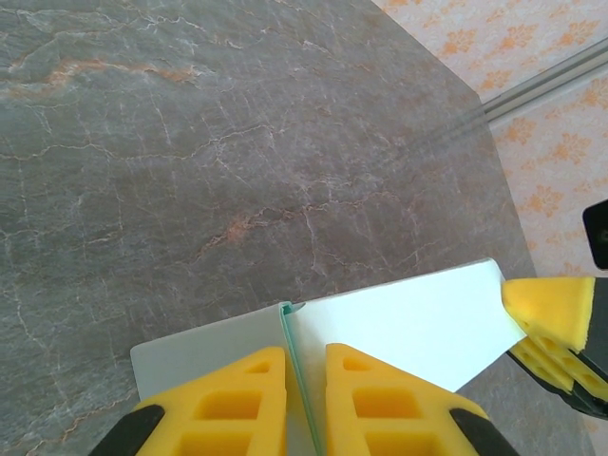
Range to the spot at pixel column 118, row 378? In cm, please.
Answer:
15 centimetres
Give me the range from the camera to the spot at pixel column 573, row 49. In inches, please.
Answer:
24 inches
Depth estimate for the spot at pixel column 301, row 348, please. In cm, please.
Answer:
10 centimetres
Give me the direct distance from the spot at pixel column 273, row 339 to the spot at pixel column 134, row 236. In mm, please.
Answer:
104 millimetres
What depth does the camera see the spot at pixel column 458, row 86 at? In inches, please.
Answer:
24 inches
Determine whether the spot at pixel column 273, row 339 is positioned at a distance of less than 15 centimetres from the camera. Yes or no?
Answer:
Yes
